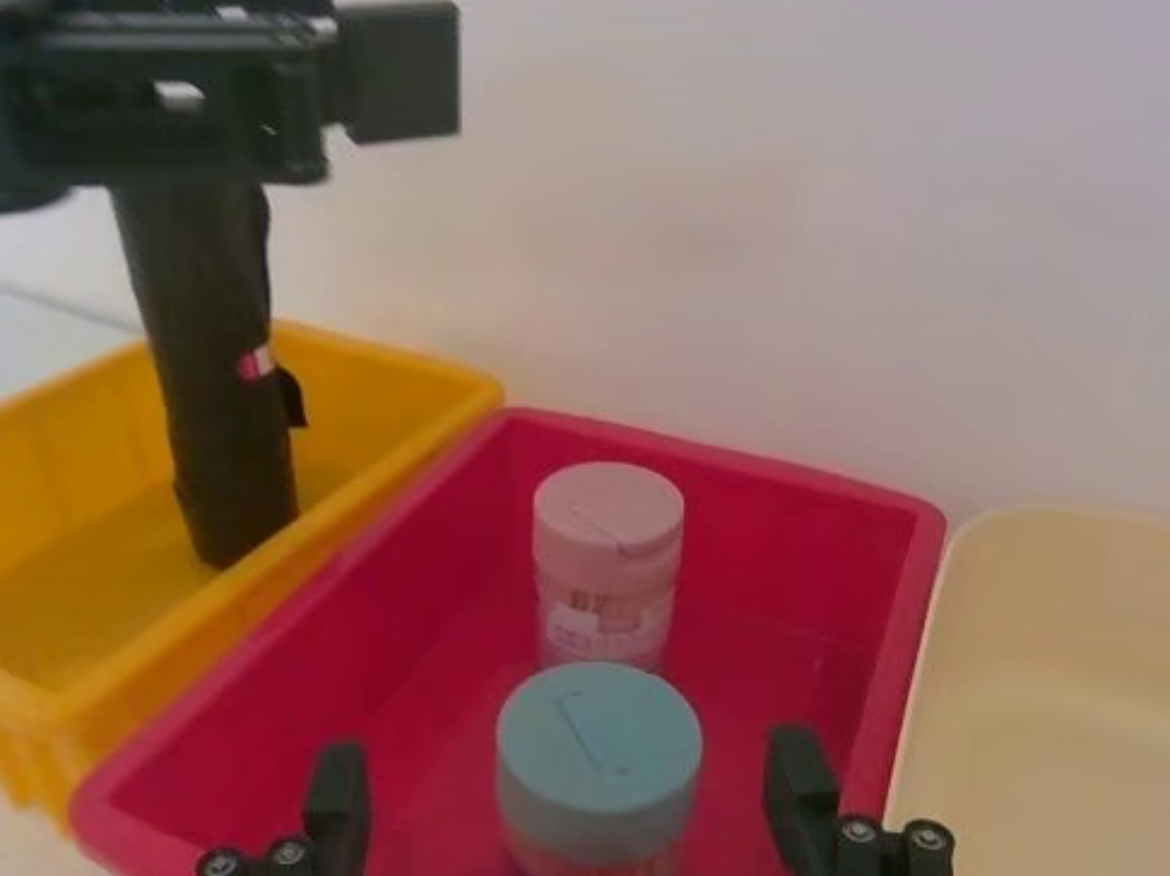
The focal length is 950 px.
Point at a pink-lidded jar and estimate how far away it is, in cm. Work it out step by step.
Location: (607, 518)
Edges: (538, 565), (677, 565)
Size in the image = 677 - 538 = 139 px
Physical size ≈ 4.5 cm
Distance from the camera = focal length · physical size / size in the image = 950 · 4.5 / 139 = 30.8 cm
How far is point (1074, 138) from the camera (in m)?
0.315
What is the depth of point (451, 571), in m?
0.367
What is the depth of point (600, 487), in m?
0.316
